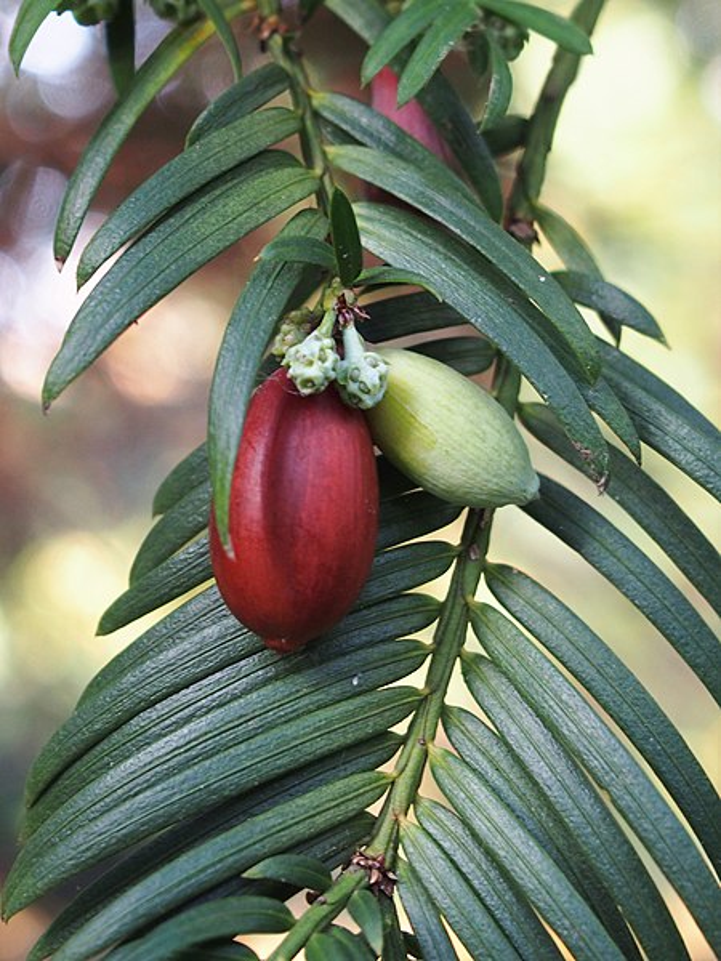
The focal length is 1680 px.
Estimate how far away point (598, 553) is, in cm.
19.2
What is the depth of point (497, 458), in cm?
17.3
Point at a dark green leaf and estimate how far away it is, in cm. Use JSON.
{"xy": [217, 859], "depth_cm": 16.2}
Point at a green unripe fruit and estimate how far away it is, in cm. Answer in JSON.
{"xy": [451, 434], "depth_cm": 17.1}
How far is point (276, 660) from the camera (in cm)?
17.8
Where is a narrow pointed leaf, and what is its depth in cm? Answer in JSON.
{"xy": [250, 354], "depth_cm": 15.7}
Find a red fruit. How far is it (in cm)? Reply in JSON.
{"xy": [297, 514], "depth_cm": 16.5}
